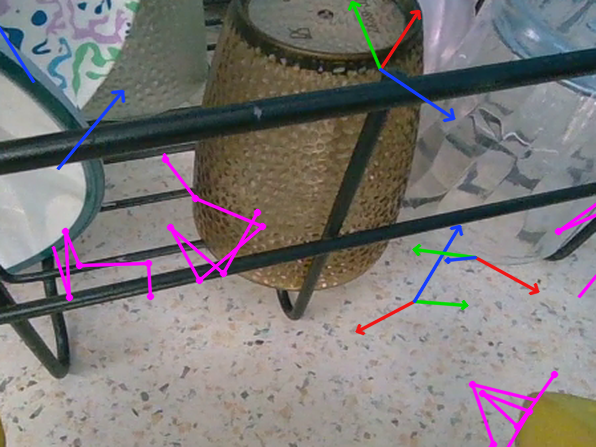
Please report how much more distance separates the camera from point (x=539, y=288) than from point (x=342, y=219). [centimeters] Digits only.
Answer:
8.1
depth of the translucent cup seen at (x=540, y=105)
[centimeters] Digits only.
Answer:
15.2
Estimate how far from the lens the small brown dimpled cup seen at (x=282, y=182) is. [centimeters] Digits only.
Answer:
13.9
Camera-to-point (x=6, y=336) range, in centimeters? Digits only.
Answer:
17.6
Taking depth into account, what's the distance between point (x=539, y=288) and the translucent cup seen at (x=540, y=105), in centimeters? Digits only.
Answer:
8.9
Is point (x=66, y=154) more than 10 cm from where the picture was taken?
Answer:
no
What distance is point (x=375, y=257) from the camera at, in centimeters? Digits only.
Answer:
17.6
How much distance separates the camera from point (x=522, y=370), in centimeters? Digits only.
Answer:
18.8
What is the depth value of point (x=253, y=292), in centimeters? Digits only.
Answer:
19.9
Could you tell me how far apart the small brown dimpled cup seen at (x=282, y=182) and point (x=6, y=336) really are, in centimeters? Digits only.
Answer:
11.8
